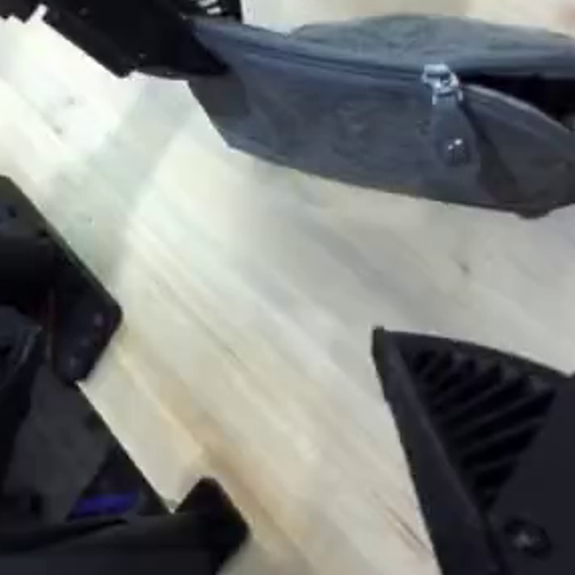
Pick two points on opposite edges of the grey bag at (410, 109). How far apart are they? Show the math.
True size ≈ 8.3 cm
Opposite edges: (399, 190), (423, 17)
Size in the image = √((423 − 399)² + (190 − 17)²) = 175 px
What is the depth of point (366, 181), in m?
0.40
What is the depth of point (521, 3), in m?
0.37
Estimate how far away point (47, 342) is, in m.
0.56
